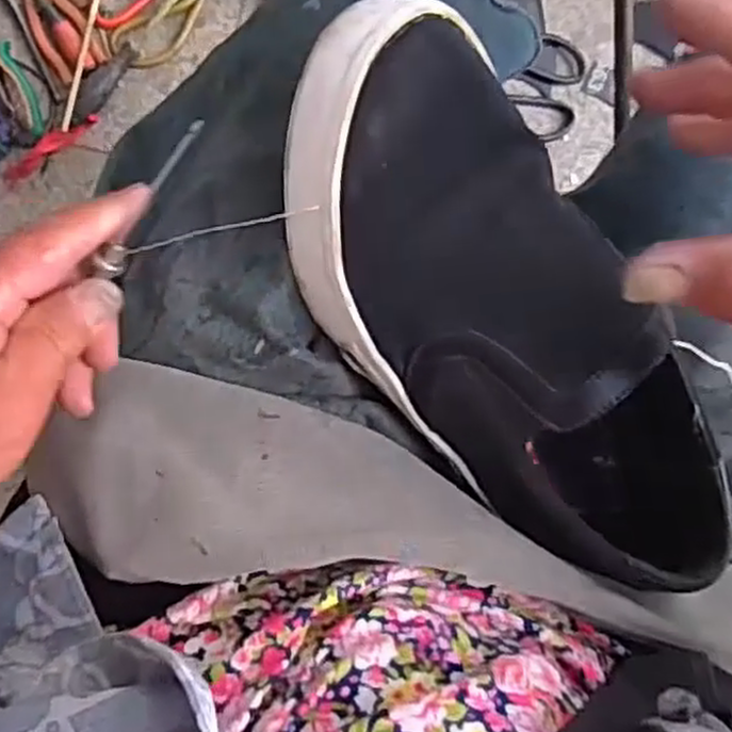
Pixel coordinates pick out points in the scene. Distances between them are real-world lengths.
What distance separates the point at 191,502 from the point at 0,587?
99 millimetres

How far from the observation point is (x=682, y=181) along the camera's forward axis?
44.2 centimetres

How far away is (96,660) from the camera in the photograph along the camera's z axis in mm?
274

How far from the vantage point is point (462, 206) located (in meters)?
0.288

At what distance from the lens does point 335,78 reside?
26.1 cm

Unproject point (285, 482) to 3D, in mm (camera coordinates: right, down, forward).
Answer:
(-34, 43, 313)

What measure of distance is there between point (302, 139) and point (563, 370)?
127 mm

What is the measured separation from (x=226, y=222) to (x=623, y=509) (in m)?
0.238

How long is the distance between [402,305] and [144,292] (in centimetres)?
11.2

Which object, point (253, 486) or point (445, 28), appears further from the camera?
point (253, 486)

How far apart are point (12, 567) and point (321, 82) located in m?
0.239

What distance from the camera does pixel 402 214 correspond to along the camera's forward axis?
0.282m

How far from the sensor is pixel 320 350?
1.088 feet

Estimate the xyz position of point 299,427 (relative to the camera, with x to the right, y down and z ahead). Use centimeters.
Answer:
(-2.9, 2.2, 31.7)

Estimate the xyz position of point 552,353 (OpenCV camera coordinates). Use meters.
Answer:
(0.065, -0.007, 0.298)

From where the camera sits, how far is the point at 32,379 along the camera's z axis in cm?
25.2

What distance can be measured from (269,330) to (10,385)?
0.101m

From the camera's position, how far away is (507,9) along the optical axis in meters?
0.435

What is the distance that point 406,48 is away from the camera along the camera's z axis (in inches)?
10.35
